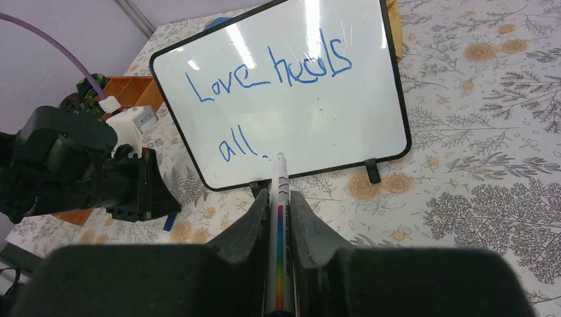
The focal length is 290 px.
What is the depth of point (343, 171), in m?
0.397
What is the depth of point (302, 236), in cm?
8.7
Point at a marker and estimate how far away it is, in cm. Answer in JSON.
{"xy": [279, 294], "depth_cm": 8.4}
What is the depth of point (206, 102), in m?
0.380
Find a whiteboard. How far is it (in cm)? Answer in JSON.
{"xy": [279, 84], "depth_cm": 34.3}
